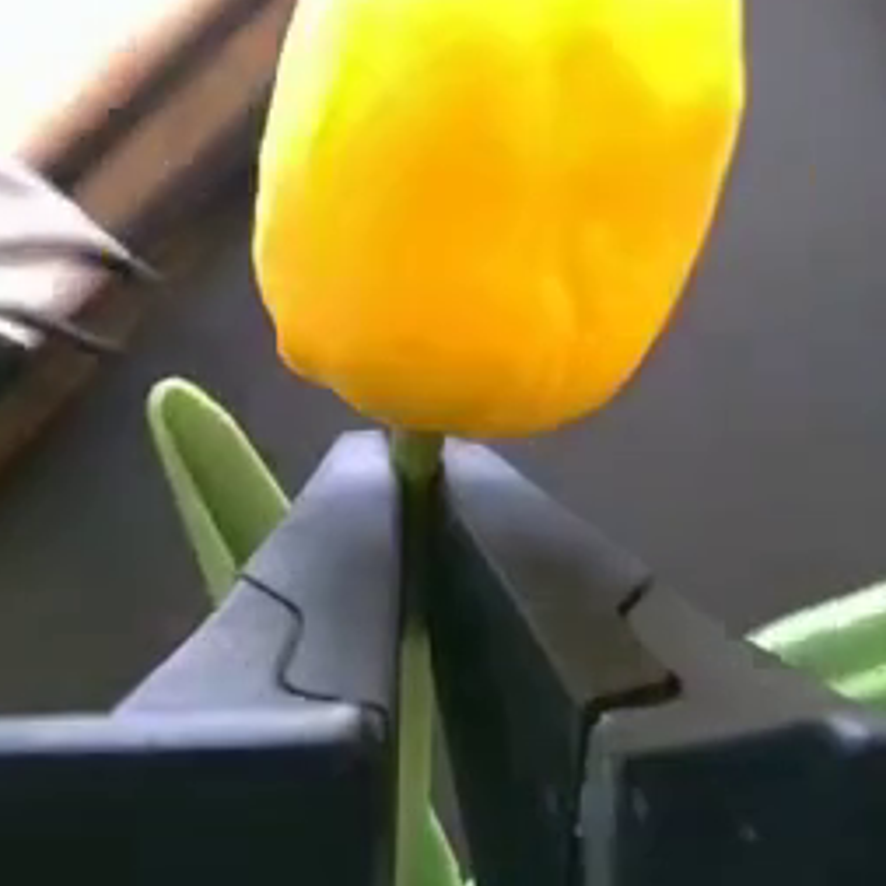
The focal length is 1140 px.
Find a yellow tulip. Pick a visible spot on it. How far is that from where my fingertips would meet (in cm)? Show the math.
Where the fingertips would meet: pixel (434, 484), depth ≈ 10.9 cm
Yellow tulip: pixel (502, 127), depth ≈ 7.9 cm
Ahead = object depth - fingertip depth = 7.9 - 10.9 = -3.0 cm
Right of the fingertips ≈ 0.2 cm
Down from the fingertips ≈ -3.0 cm
Distance = sqrt(ahead^2 + right^2 + down^2) = sqrt((-3.0)^2 + 0.2^2 + (-3.0)^2) = 4.2 cm
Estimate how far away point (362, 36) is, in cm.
8.1
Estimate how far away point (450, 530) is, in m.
0.09
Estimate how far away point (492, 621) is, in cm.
7.8
